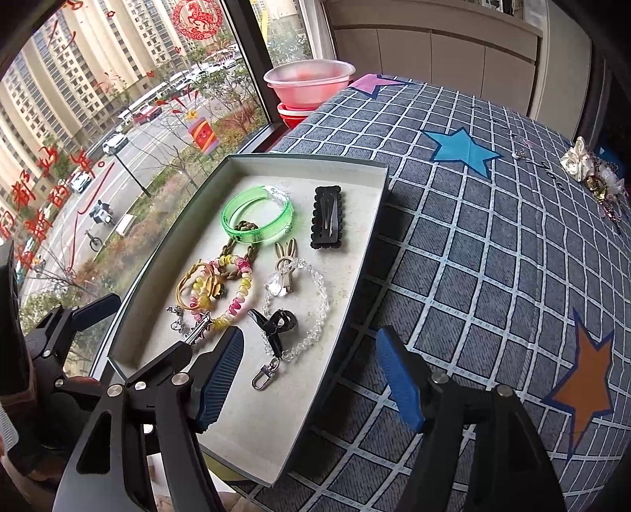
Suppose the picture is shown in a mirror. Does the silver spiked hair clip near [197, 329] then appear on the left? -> no
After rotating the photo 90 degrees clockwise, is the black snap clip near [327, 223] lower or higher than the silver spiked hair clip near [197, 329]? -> lower
